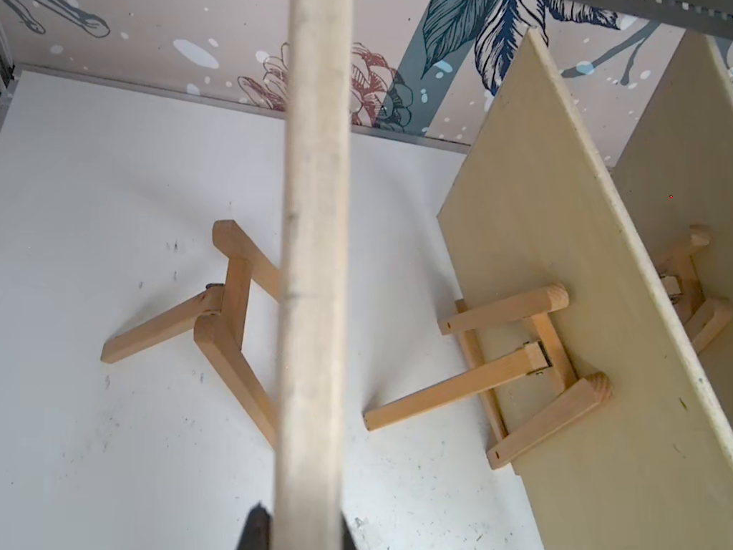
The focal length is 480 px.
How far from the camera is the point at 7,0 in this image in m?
0.523

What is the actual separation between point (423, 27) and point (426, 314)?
0.347 metres

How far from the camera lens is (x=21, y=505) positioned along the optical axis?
1.361ft

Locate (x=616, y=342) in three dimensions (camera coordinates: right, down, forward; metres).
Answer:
(0.162, 0.041, 0.353)

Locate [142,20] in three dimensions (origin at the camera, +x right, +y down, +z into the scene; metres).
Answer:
(-0.287, -0.306, 0.570)

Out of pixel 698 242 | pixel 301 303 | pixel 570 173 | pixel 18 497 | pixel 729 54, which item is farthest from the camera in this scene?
pixel 729 54

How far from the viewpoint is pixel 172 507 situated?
0.461m

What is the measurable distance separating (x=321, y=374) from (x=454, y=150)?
77.4 centimetres

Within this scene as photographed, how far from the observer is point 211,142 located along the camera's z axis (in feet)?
2.079

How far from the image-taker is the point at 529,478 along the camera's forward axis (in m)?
0.533

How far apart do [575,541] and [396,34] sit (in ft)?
1.831

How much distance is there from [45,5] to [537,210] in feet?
1.993

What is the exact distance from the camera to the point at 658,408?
12.97 inches

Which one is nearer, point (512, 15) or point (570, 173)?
point (570, 173)

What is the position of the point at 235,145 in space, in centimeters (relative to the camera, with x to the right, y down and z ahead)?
(-18.3, -16.9, 64.4)

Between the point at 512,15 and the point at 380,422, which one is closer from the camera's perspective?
the point at 380,422

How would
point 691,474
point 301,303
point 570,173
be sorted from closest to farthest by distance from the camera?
point 301,303
point 691,474
point 570,173

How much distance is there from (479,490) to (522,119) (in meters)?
0.391

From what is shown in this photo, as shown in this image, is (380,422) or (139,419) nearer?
(139,419)

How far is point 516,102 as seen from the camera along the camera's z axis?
0.402m

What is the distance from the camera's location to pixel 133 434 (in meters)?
0.470

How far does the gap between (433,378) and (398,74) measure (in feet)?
1.294

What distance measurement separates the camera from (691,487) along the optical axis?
0.316 m
